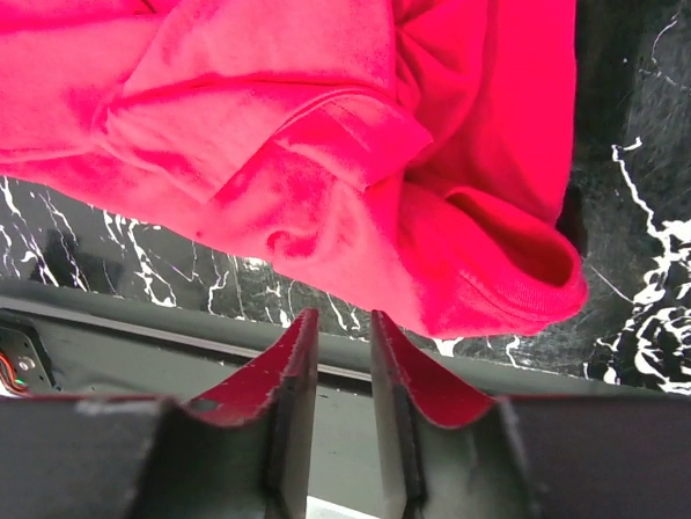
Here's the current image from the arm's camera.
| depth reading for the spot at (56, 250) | 0.36 m |
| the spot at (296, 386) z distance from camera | 0.09 m |
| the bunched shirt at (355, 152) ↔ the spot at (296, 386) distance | 0.11 m |
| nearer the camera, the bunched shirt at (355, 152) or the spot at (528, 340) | the bunched shirt at (355, 152) |
